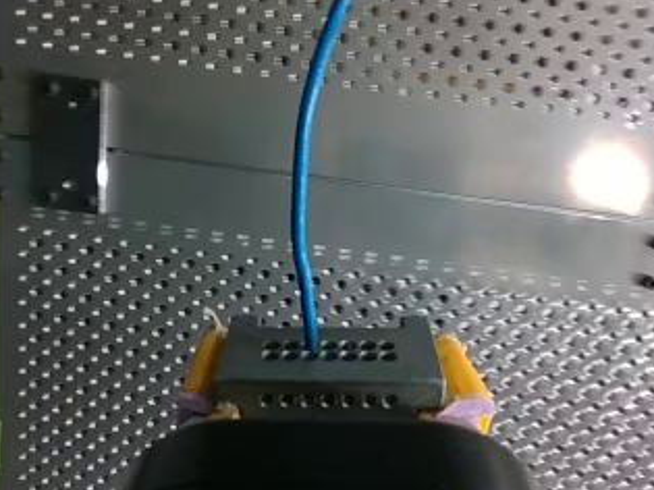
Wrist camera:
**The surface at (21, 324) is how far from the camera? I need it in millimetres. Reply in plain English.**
The camera is separated from the surface at (21, 324) by 508 millimetres.

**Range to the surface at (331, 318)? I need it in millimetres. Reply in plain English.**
The camera sees the surface at (331, 318) at a depth of 492 millimetres.

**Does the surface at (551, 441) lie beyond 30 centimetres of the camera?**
Yep

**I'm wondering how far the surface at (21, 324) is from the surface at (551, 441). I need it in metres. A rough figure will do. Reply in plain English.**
The Euclidean distance from the surface at (551, 441) to the surface at (21, 324) measures 0.44 metres.

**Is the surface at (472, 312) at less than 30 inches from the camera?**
Yep

